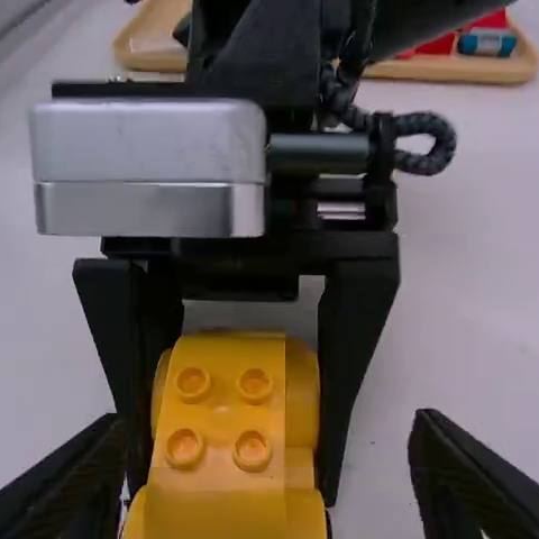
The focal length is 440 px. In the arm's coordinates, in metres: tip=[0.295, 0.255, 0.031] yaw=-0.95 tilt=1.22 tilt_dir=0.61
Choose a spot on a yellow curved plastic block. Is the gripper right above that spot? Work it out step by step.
Yellow curved plastic block: at (236, 395)
Where the gripper would land: (271, 457)
Offset right in the picture ≈ -0.009 m
Offset up in the picture ≈ 0.015 m
Picture right, in the arm's axes = (cos(yaw), sin(yaw)) = (cos(-0.95), sin(-0.95)) = (0.582, -0.813)
Picture up, in the arm's axes = (-sin(yaw), cos(yaw)) = (0.813, 0.582)
Move = offset right × picture right + offset up × picture up = -0.009 × (0.582, -0.813) + 0.015 × (0.813, 0.582) = (0.007, 0.016) m
New position = tip + move = (0.295, 0.255) + (0.007, 0.016) = (0.302, 0.271) m
Length of the move = √(0.007² + 0.016²) = 0.017 m
Lined up (within 0.02 m)? 0.017 < 0.02, so yes
